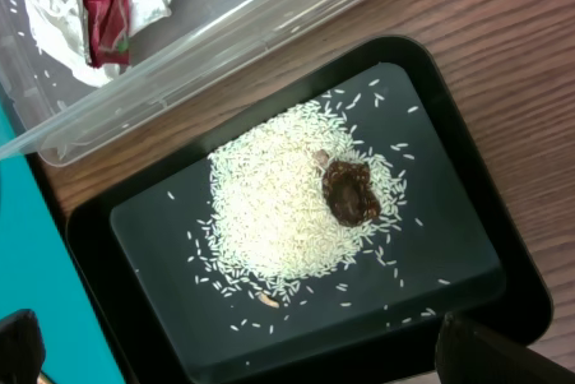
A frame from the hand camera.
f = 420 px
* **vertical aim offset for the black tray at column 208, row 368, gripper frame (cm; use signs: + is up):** -20
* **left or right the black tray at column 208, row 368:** left
